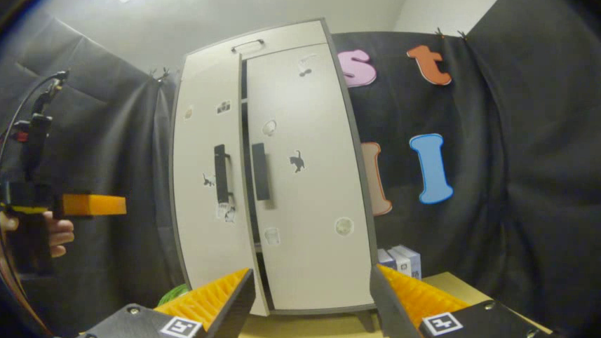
[INFO] depth at the spot at (x=329, y=128): 0.52 metres.
[INFO] closest to lens, the spot at (x=365, y=325) or the spot at (x=383, y=21): The spot at (x=365, y=325).
[INFO] 3D distance between the spot at (x=383, y=21) and the spot at (x=354, y=249): 2.59 metres.
[INFO] depth reading for the spot at (x=389, y=107): 0.86 metres.
[INFO] the spot at (x=428, y=133) distance from viewpoint: 0.83 metres.
